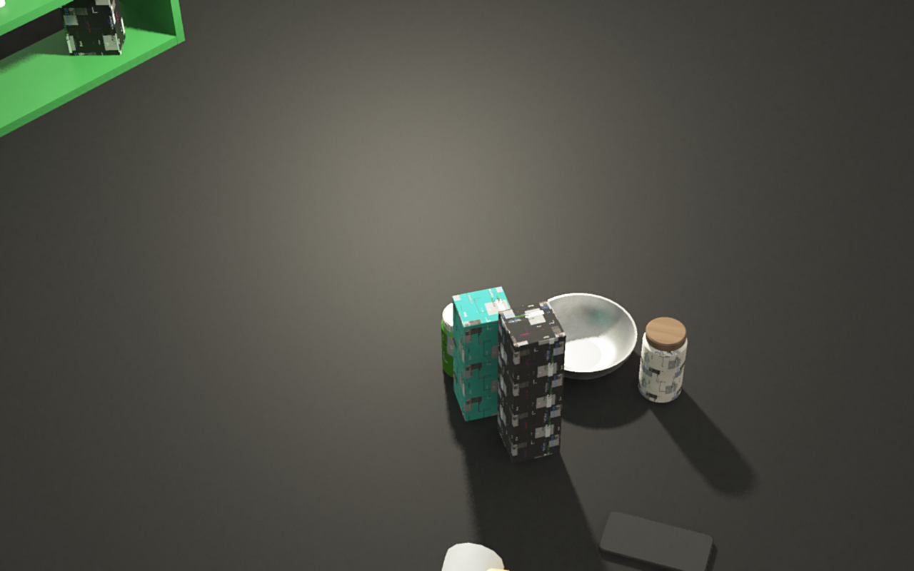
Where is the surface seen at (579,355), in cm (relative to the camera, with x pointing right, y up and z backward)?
(18.3, -10.5, -222.4)

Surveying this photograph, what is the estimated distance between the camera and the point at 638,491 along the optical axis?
6.693ft

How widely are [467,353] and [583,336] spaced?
276mm

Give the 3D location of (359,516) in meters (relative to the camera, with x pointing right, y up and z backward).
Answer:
(-0.132, -0.313, -2.014)

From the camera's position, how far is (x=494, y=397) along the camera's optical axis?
211.8cm

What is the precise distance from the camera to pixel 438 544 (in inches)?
77.88

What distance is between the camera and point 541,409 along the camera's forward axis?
2.02 metres

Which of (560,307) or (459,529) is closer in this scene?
(459,529)

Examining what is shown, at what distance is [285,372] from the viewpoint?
2212 mm

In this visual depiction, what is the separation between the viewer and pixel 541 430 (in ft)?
6.72

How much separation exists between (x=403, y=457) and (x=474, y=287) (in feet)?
1.18

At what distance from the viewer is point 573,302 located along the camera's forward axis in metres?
2.26

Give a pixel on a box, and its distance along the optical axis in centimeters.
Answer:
[530, 380], 197.1 centimeters

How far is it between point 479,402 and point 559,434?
12.8 cm

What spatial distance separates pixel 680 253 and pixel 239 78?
0.91m

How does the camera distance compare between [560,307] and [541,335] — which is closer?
[541,335]

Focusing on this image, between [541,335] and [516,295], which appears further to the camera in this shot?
[516,295]

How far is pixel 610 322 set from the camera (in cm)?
224.6
